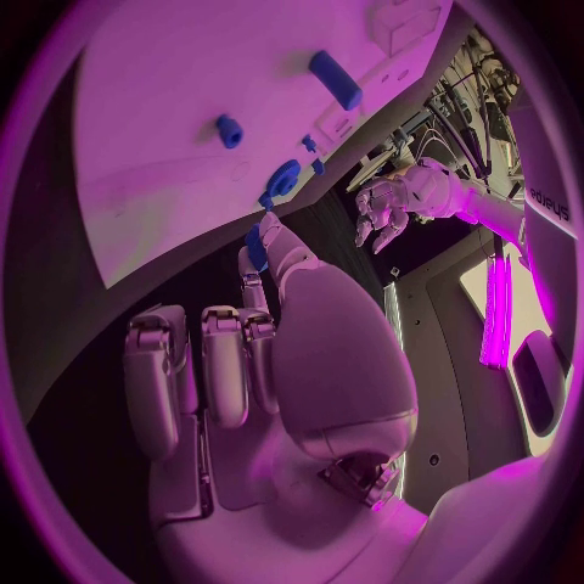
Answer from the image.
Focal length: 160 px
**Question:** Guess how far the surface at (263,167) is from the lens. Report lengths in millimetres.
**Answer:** around 180 millimetres

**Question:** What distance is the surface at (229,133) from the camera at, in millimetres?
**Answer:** around 74 millimetres

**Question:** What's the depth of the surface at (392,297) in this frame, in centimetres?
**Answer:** around 230.3 centimetres

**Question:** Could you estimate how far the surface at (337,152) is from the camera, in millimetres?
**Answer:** around 319 millimetres

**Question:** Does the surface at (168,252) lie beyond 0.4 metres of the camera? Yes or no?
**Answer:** no

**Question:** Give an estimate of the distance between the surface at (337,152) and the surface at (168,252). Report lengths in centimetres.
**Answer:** around 37.3 centimetres

